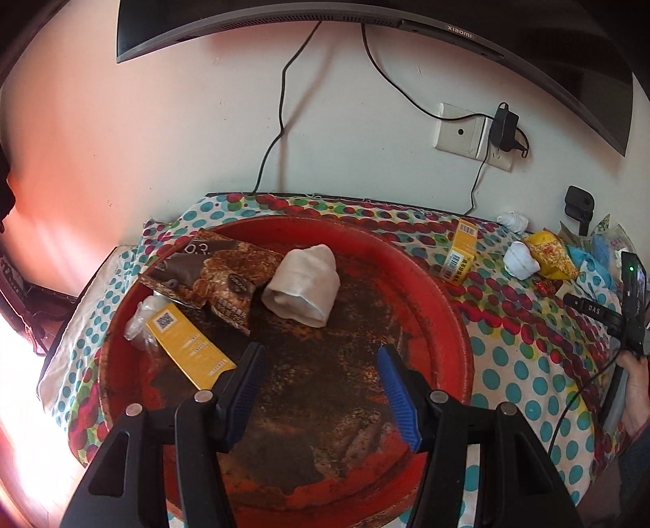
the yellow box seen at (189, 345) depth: 0.156 metres
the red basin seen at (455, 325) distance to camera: 0.198 metres
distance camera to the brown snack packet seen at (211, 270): 0.190 metres
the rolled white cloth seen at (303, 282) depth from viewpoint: 0.215 metres
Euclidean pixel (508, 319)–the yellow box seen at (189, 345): 0.340 metres
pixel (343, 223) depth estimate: 0.299 metres
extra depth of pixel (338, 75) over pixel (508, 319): 0.044 metres
